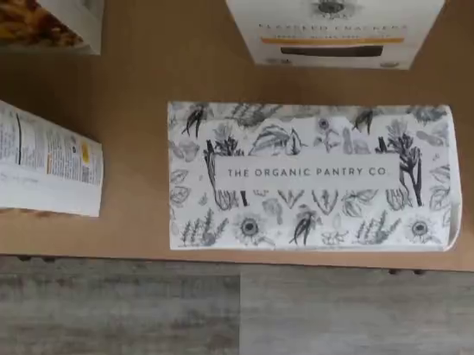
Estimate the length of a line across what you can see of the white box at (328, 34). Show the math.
Physical span: about 11.6 cm
Endpoints: (243, 34), (426, 34)
Span in pixels = 426 - 243 = 183 px
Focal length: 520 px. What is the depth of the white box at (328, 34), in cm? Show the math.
Distance = focal length * physical span / span in pixels = 520 * 11.6 / 183 = 33.0 cm
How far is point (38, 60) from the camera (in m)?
0.42
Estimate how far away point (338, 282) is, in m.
0.47
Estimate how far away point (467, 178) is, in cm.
39.5
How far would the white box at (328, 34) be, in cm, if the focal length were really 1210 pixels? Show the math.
Distance = focal length * physical span / span in pixels = 1210 * 11.6 / 183 = 76.7 cm
